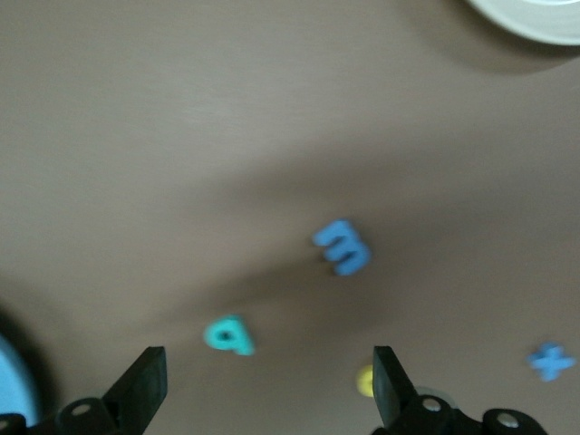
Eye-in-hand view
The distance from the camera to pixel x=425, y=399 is 0.11 metres.
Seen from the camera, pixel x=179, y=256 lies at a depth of 0.25 metres.
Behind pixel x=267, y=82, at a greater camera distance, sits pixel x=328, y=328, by 0.04 metres.
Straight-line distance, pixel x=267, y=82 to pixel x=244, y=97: 0.02 metres.
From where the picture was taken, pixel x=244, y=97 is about 0.23 metres away.
